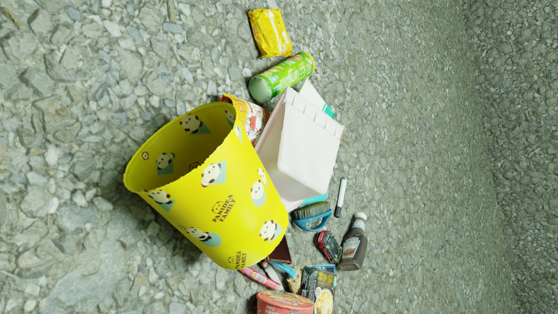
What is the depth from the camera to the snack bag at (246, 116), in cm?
95.0
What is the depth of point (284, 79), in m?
1.00
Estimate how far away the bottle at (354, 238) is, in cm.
121.7
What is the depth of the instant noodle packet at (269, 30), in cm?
104.1
